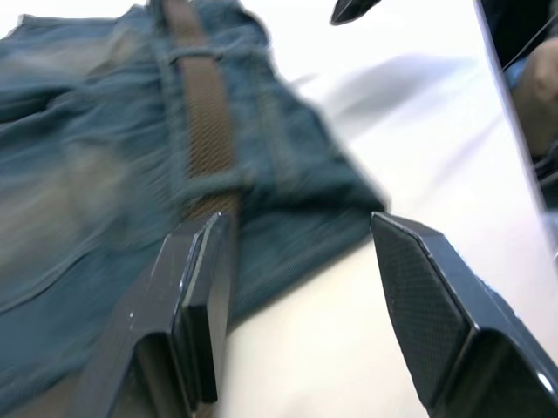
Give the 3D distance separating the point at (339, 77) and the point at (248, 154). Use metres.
0.150

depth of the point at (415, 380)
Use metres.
0.073

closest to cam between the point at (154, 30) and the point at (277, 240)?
point at (277, 240)

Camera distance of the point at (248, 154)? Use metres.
0.232

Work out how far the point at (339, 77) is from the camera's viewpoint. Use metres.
0.325

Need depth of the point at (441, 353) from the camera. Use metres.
0.062

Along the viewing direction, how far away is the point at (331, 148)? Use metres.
0.249

